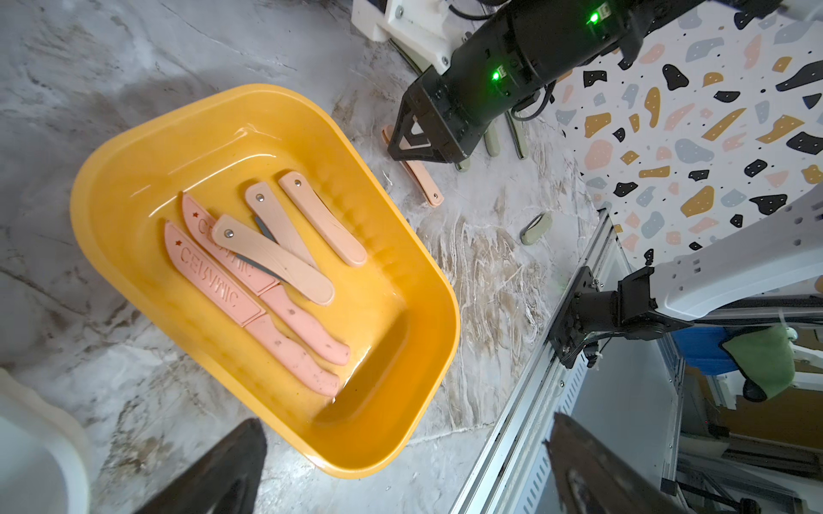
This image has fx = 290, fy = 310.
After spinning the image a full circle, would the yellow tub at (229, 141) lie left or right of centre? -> left
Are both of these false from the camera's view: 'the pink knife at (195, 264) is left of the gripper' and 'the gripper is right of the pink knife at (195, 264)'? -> no
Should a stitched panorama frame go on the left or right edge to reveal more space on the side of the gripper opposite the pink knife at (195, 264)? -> right
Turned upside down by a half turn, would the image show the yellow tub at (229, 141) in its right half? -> yes
